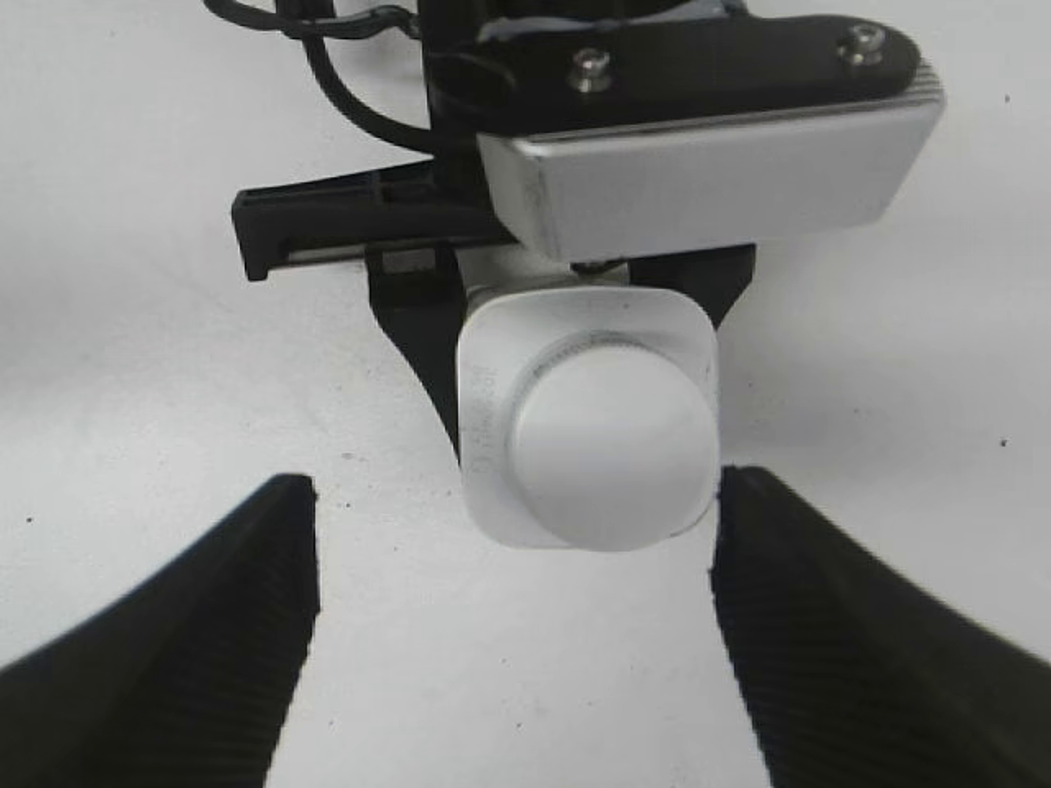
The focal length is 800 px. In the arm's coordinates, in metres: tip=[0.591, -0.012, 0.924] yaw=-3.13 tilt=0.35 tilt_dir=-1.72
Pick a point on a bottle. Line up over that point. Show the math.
Bottle: pixel (486, 411)
Spot straight below the gripper: (508, 482)
Gap right in the picture ≈ -0.003 m
Gap up in the picture ≈ 0.011 m
Picture right, in the arm's axes = (cos(yaw), sin(yaw)) = (cos(-3.13), sin(-3.13)) = (-1.000, -0.012)
Picture up, in the arm's axes = (-sin(yaw), cos(yaw)) = (0.012, -1.000)
Move = gap right · picture right + gap up · picture up = -0.003 · (-1.000, -0.012) + 0.011 · (0.012, -1.000) = (0.003, -0.011) m
Target = tip + move = (0.591, -0.012) + (0.003, -0.011) = (0.594, -0.023) m
Distance to move = √(0.003² + (-0.011)²) = 0.011 m
Lined up already (within 0.02 m)? 0.011 < 0.02, so yes
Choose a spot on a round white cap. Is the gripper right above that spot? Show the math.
Round white cap: pixel (611, 444)
Spot straight below the gripper: (508, 482)
Gap right in the picture ≈ 0.020 m
Gap up in the picture ≈ 0.008 m
Picture right, in the arm's axes = (cos(yaw), sin(yaw)) = (cos(-3.13), sin(-3.13)) = (-1.000, -0.012)
Picture up, in the arm's axes = (-sin(yaw), cos(yaw)) = (0.012, -1.000)
Move = gap right · picture right + gap up · picture up = 0.020 · (-1.000, -0.012) + 0.008 · (0.012, -1.000) = (-0.020, -0.008) m
Target = tip + move = (0.591, -0.012) + (-0.020, -0.008) = (0.571, -0.020) m
Distance to move = √((-0.020)² + (-0.008)²) = 0.022 m
Lined up (within 0.02 m)? 0.022 ≥ 0.02, so no
